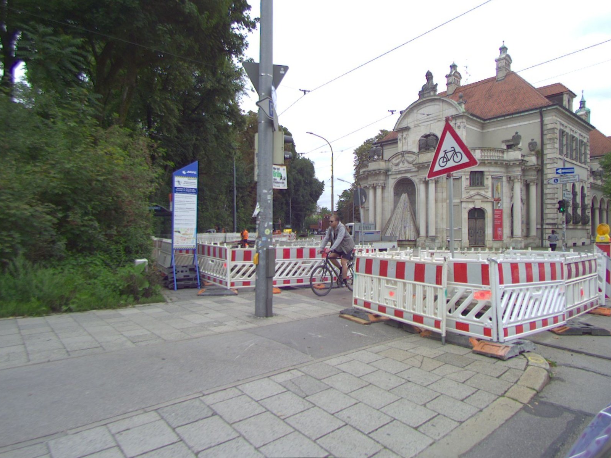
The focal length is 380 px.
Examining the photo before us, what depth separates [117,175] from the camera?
31.8 feet

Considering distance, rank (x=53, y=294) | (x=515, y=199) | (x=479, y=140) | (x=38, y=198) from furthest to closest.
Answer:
(x=479, y=140) → (x=515, y=199) → (x=38, y=198) → (x=53, y=294)

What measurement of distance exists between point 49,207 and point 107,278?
7.80 ft

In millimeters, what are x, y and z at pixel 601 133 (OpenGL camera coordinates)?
(46073, 14246, -58468)

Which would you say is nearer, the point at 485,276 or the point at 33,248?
the point at 485,276

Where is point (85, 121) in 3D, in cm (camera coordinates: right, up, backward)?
(-479, 226, -828)

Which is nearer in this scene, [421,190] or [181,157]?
[421,190]

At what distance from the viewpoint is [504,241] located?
31901 millimetres

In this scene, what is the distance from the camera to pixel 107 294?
714 centimetres

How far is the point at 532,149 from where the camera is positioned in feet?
114

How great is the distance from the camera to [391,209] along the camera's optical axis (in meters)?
36.5

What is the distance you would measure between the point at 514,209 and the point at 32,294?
36.0m

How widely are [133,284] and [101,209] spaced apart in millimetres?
2709

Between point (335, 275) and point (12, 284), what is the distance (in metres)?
6.21

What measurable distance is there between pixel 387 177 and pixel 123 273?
32.1m

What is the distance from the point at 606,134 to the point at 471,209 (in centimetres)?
4373

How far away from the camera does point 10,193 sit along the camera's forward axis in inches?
278

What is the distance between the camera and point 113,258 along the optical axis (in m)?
8.77

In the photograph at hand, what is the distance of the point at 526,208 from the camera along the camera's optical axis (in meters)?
34.5

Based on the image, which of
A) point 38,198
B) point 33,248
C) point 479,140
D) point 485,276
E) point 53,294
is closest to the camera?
point 485,276

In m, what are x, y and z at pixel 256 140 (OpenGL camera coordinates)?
(-0.89, 1.53, -6.84)

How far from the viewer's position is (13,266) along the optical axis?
6.44 m

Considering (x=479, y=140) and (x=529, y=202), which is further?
(x=479, y=140)
